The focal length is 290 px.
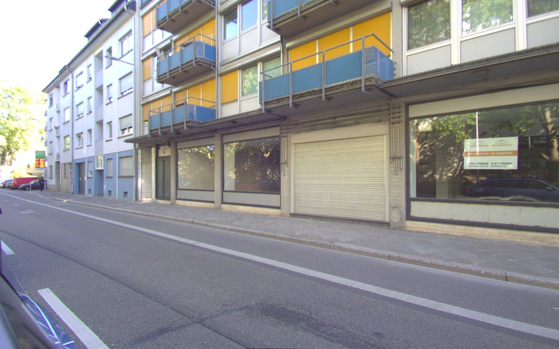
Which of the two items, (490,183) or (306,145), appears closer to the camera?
(306,145)

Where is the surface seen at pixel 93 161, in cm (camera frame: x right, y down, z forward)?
(-1547, -96, 2476)

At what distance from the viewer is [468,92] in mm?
6969

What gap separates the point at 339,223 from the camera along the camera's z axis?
8999 millimetres

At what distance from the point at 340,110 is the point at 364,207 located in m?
3.00

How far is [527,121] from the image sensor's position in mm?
8276

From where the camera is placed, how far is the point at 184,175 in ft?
53.0

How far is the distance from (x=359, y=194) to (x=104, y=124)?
857 inches

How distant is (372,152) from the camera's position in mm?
8436

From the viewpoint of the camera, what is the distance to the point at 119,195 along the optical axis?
20.8 m

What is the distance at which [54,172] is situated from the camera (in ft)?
113

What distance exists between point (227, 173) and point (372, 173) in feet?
22.9

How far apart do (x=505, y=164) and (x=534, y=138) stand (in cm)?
737

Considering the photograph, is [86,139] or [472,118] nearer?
[472,118]

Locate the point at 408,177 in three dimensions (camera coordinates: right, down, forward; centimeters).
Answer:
(359, 10, 783)

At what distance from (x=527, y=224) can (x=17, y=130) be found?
9563 centimetres

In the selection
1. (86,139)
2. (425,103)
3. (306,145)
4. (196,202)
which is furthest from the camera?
(86,139)

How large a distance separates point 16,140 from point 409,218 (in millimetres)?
94273

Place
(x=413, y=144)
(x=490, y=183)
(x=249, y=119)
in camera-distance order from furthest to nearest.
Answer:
(x=490, y=183)
(x=249, y=119)
(x=413, y=144)

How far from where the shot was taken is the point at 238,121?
1110cm

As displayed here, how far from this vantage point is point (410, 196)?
305 inches

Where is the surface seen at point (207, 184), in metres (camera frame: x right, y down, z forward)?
(-4.02, 0.62, 17.32)

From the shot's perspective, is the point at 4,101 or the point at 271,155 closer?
the point at 271,155
